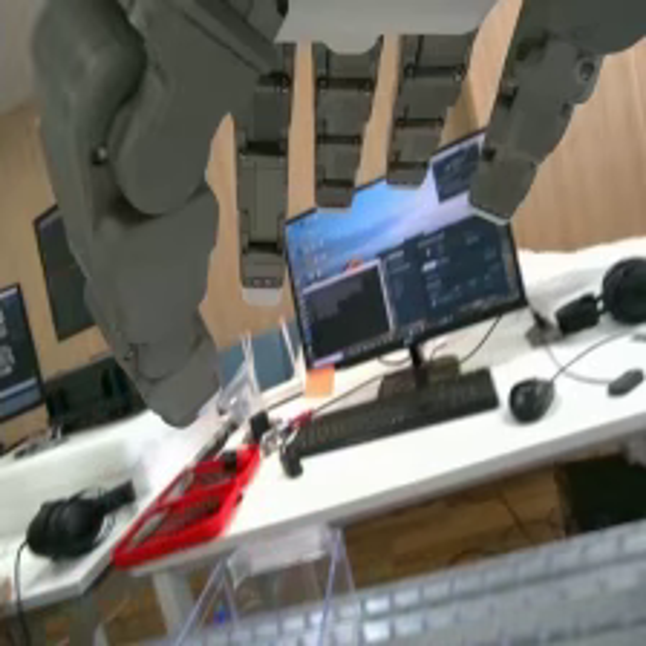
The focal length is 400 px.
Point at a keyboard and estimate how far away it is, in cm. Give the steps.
Position in the image: (471, 393)
Edges: (283, 454), (490, 384)
Span in pixels = sqrt((490 - 283)^2 + (454 - 384)^2) = 219 px
Real span ≈ 42.4 cm
Depth = focal length * real span / span in pixels = 400 * 42.4 / 219 = 77.4 cm
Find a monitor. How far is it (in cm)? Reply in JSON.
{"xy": [402, 266], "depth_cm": 93.5}
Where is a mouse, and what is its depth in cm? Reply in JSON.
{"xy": [529, 399], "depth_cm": 63.0}
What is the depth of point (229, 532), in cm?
66.7
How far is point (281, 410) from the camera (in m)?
1.123
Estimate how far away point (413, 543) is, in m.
1.619
